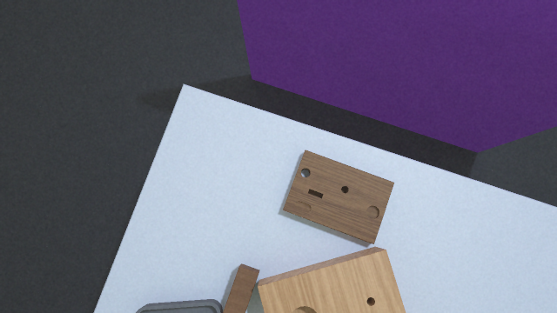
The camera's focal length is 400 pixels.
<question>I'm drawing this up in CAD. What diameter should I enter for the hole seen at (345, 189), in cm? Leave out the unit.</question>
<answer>1.1</answer>
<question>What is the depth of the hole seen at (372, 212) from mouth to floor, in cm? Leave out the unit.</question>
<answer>0.6</answer>
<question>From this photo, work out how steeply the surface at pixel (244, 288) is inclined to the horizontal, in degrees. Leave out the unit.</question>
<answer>0</answer>
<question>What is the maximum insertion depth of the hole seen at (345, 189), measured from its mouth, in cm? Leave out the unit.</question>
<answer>1.6</answer>
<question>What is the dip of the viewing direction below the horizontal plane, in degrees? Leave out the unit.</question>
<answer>81</answer>
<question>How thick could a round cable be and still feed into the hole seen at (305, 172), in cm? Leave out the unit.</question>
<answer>1.4</answer>
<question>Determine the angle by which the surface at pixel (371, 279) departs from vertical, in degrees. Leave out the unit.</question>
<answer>90</answer>
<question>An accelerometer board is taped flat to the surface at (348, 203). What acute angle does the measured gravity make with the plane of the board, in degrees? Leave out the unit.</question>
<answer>90</answer>
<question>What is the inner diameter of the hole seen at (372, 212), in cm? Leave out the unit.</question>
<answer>1.9</answer>
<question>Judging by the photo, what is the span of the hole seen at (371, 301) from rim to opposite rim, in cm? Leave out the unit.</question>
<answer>1.1</answer>
